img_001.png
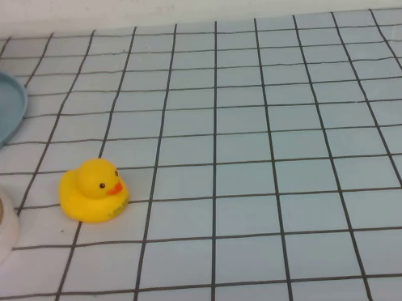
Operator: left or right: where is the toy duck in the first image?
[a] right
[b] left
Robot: [b] left
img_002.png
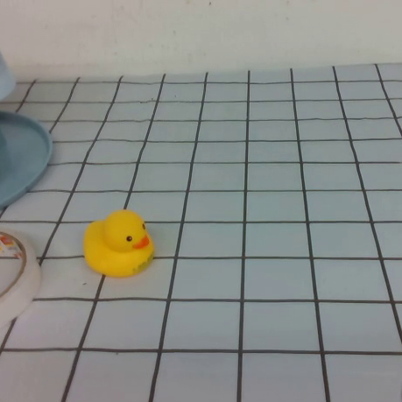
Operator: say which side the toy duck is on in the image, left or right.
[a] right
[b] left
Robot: [b] left
